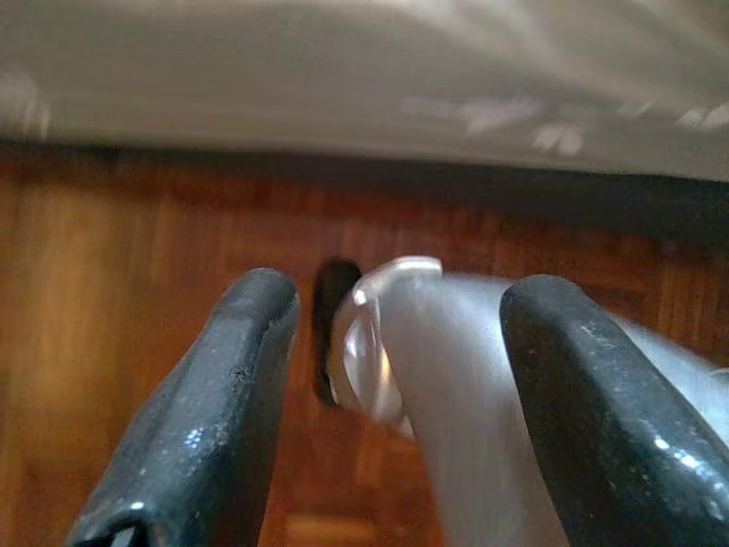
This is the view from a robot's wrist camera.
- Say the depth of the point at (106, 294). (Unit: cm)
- 62.9 centimetres
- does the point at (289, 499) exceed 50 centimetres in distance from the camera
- Yep
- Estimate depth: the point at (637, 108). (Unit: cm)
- 28.1 centimetres
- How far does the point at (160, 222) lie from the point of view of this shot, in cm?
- 63.4 centimetres
